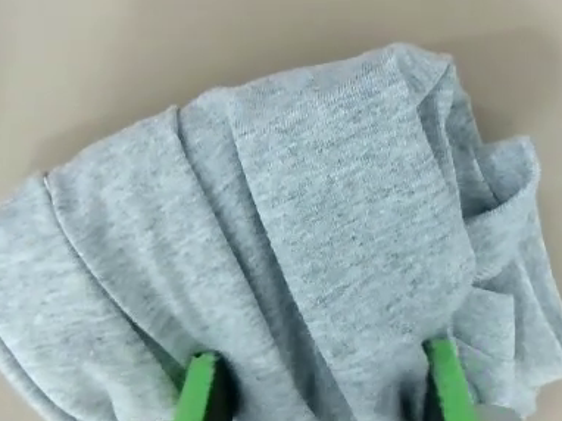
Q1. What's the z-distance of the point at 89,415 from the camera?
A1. 14.0 centimeters

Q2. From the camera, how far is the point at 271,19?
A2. 14.4 centimeters

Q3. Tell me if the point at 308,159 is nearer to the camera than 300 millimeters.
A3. yes

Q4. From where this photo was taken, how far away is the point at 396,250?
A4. 12.0 centimeters

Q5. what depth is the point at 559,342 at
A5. 15.0 centimeters

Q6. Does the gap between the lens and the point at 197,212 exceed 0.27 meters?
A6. no

